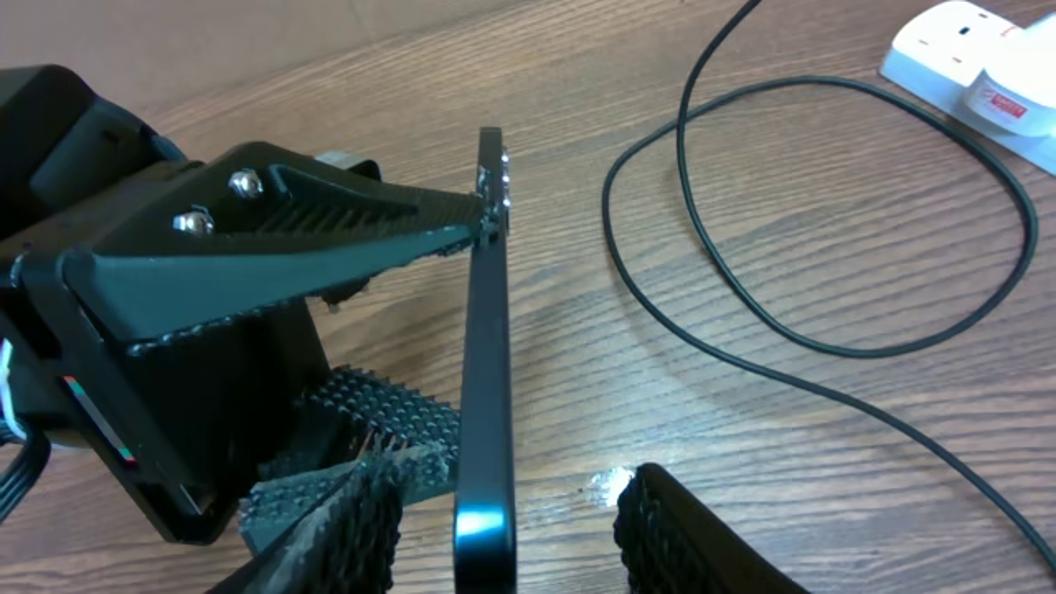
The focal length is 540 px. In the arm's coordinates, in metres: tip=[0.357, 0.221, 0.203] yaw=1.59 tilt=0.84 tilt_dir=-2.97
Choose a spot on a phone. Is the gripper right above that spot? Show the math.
Phone: at (480, 380)
Where the gripper would land: (521, 491)
Offset right in the image ≈ -0.004 m
Offset up in the image ≈ 0.016 m
Image right, in the arm's axes = (cos(yaw), sin(yaw)) = (cos(1.59), sin(1.59)) = (-0.019, 1.000)
Image up, in the arm's axes = (-sin(yaw), cos(yaw)) = (-1.000, -0.019)
Move = offset right × image right + offset up × image up = -0.004 × (-0.019, 1.000) + 0.016 × (-1.000, -0.019) = (-0.016, -0.004) m
Goal = tip + move = (0.357, 0.221) + (-0.016, -0.004) = (0.341, 0.217) m
Length of the move = √((-0.016)² + (-0.004)²) = 0.016 m
Lined up (within 0.02 m)? 0.016 < 0.02, so yes
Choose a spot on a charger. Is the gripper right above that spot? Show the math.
Charger: at (893, 350)
Where the gripper would land: (521, 491)
Offset right in the image ≈ 0.168 m
Offset up in the image ≈ 0.082 m
Image right, in the arm's axes = (cos(yaw), sin(yaw)) = (cos(1.59), sin(1.59)) = (-0.019, 1.000)
Image up, in the arm's axes = (-sin(yaw), cos(yaw)) = (-1.000, -0.019)
Move = offset right × image right + offset up × image up = 0.168 × (-0.019, 1.000) + 0.082 × (-1.000, -0.019) = (-0.085, 0.166) m
Goal = tip + move = (0.357, 0.221) + (-0.085, 0.166) = (0.272, 0.387) m
Length of the move = √((-0.085)² + 0.166²) = 0.186 m
Lined up (within 0.02 m)? 0.186 ≥ 0.02, so no
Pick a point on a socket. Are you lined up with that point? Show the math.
Socket: at (974, 60)
Where the gripper would land: (521, 491)
Offset right in the image ≈ 0.241 m
Offset up in the image ≈ 0.251 m
Image right, in the arm's axes = (cos(yaw), sin(yaw)) = (cos(1.59), sin(1.59)) = (-0.019, 1.000)
Image up, in the arm's axes = (-sin(yaw), cos(yaw)) = (-1.000, -0.019)
Move = offset right × image right + offset up × image up = 0.241 × (-0.019, 1.000) + 0.251 × (-1.000, -0.019) = (-0.256, 0.236) m
Goal = tip + move = (0.357, 0.221) + (-0.256, 0.236) = (0.101, 0.457) m
Length of the move = √((-0.256)² + 0.236²) = 0.348 m
Lined up (within 0.02 m)? 0.348 ≥ 0.02, so no
